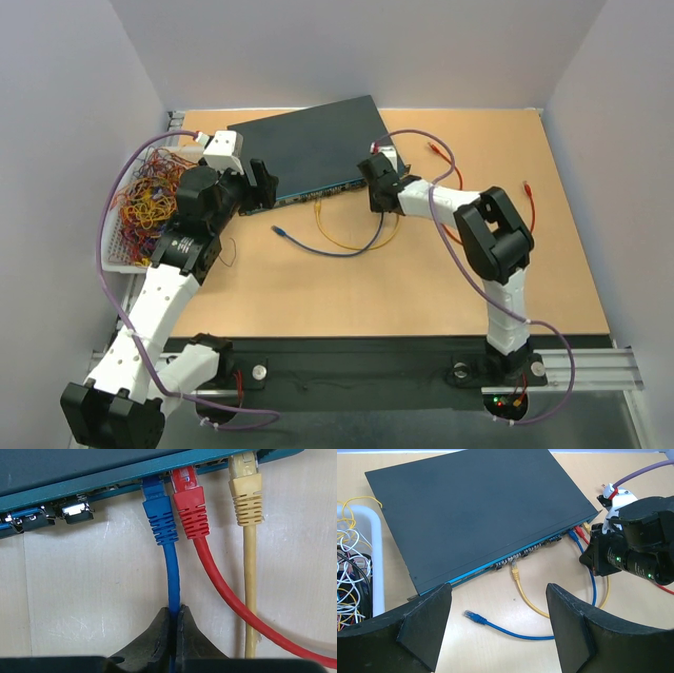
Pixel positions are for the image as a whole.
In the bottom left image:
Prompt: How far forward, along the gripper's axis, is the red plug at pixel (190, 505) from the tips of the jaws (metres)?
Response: 0.015 metres

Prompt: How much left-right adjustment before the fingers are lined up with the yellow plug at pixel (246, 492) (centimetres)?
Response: right by 3.3 centimetres

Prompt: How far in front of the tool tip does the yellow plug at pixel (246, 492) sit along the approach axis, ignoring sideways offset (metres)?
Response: 0.022 metres

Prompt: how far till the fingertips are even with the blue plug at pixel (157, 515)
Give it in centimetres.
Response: 1.9 centimetres

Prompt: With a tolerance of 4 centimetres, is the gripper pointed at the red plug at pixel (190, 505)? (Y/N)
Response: N

